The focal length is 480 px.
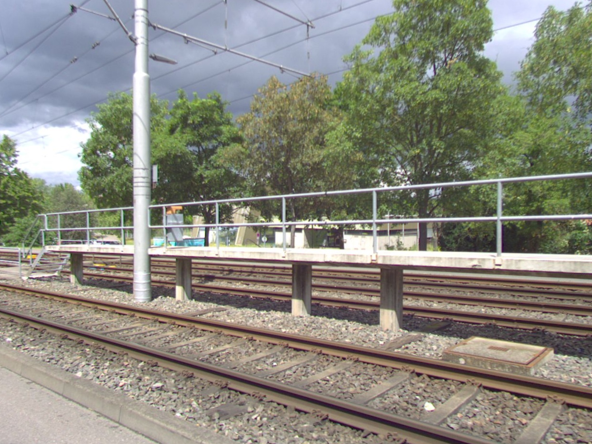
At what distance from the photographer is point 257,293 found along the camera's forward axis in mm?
10245

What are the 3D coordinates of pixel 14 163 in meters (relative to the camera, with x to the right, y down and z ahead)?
(-37.21, -7.48, 62.81)

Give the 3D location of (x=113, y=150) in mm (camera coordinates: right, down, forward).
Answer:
(-13057, -4945, 34012)

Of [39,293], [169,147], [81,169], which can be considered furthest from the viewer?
[81,169]

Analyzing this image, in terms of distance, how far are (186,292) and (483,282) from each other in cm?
709

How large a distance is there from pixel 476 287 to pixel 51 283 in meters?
11.6

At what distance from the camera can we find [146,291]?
1027 centimetres

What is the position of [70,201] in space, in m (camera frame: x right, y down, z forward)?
(-25.69, -2.25, 54.20)

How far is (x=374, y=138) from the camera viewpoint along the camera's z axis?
18673 mm

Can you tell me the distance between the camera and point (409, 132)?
58.6 ft

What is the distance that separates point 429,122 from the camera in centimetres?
1861

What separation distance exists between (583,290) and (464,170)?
8182 millimetres

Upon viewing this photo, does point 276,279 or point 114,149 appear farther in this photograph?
point 114,149

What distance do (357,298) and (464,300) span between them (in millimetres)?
2109

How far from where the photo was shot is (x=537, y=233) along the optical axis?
2646cm

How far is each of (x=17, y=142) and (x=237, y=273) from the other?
60660 millimetres

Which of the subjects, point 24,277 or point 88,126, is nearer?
point 24,277

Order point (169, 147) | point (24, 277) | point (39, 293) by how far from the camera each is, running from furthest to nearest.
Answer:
point (169, 147) > point (24, 277) > point (39, 293)

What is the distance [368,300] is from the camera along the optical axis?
9763 millimetres

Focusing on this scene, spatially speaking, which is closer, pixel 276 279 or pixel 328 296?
pixel 328 296

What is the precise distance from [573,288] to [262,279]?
779 centimetres

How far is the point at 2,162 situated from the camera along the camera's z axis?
6179 cm

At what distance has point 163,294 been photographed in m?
11.2
